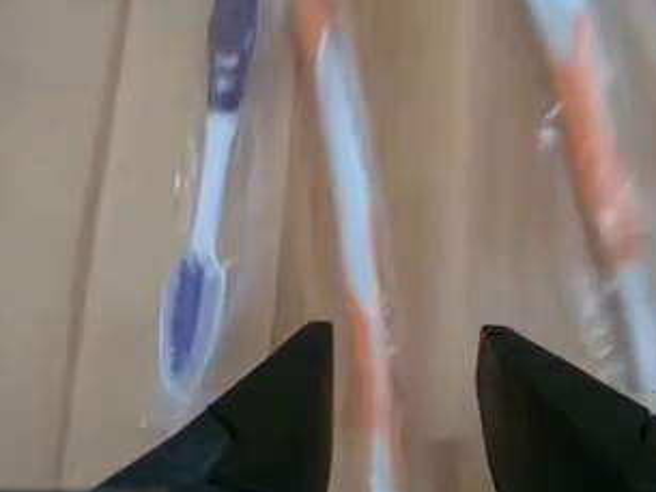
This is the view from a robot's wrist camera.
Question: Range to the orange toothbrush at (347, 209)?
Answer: Maybe 16.4 centimetres.

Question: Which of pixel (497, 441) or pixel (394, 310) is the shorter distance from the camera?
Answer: Pixel (497, 441), by the look of it.

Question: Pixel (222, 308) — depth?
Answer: 15.9 centimetres or so.

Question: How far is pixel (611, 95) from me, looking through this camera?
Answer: 16.8 centimetres or so.

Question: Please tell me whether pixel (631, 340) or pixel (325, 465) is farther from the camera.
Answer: That's pixel (631, 340).

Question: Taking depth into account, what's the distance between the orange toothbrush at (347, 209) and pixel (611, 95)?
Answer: Approximately 7.0 centimetres.

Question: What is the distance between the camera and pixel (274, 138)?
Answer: Looks like 16.8 centimetres.

